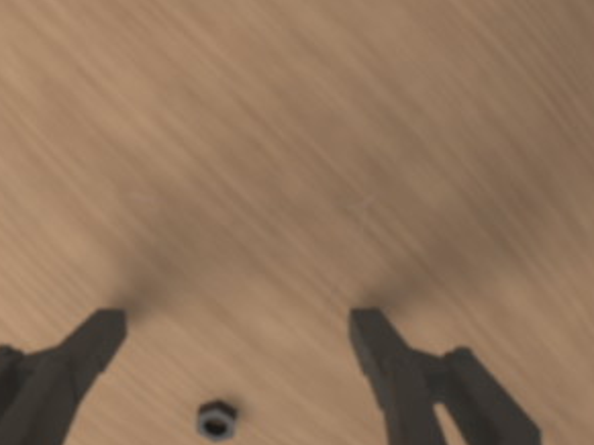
which farther pixel (x=3, y=86) or the nut at (x=213, y=427): the nut at (x=213, y=427)
distance from camera to pixel (x=570, y=435): 6 inches
viewer distance to pixel (x=13, y=337): 6 inches
camera range to pixel (x=143, y=407): 6 inches
estimated depth of pixel (x=562, y=297): 6 inches
